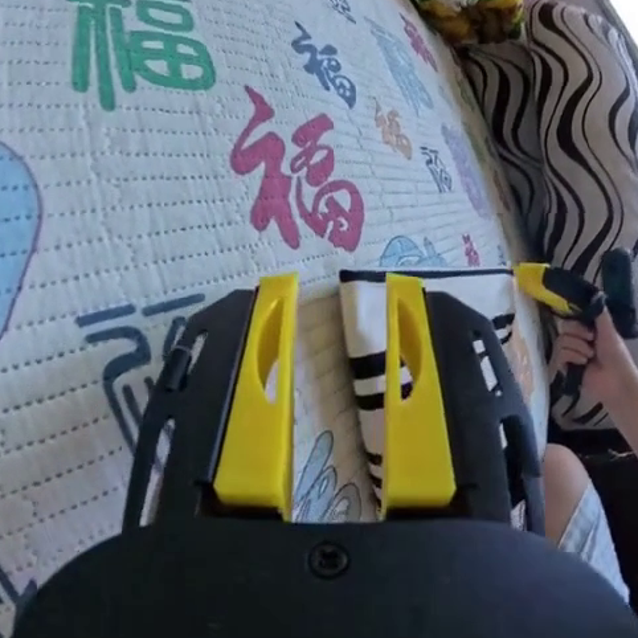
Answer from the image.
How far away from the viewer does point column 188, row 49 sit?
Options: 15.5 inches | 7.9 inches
7.9 inches
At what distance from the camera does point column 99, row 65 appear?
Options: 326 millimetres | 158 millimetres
158 millimetres
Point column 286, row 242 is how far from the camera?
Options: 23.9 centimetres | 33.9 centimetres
23.9 centimetres
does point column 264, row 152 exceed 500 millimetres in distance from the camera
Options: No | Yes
No
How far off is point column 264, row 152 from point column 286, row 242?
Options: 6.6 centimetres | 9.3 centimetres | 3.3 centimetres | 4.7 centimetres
6.6 centimetres
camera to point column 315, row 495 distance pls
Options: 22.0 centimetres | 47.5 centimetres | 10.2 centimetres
22.0 centimetres
